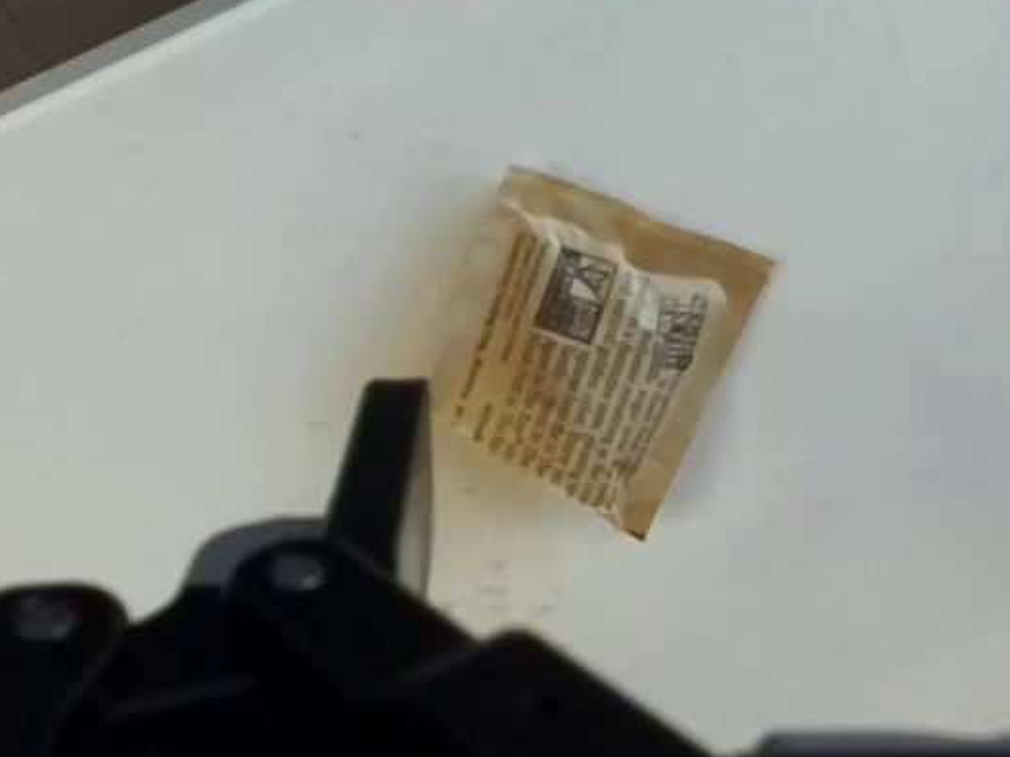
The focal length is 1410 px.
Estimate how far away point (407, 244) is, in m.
0.24
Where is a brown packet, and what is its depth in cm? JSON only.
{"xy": [606, 298], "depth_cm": 23.6}
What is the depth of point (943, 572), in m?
0.27
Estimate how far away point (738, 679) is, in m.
0.28
